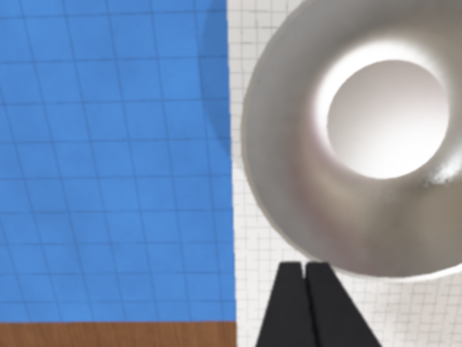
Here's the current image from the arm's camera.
- In the left-right direction, how far is the bowl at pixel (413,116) from the fingers (mm)? Reply in plain English.
- The TCP must translate sideways to align with the bowl, by 85 millimeters right.
- The bowl: how far in front of the fingers, along the direction the hand points (mm)? Reply in plain English.
- The along-axis distance from the fingertips to the bowl works out to 160 millimeters.
- The bowl relative to the end effector axis, up/down, as seen from the wrist camera (mm)? Reply in plain English.
- Viewed through the wrist-mounted camera, the bowl is displaced vertically from the gripper's boresight by 16 millimeters up.
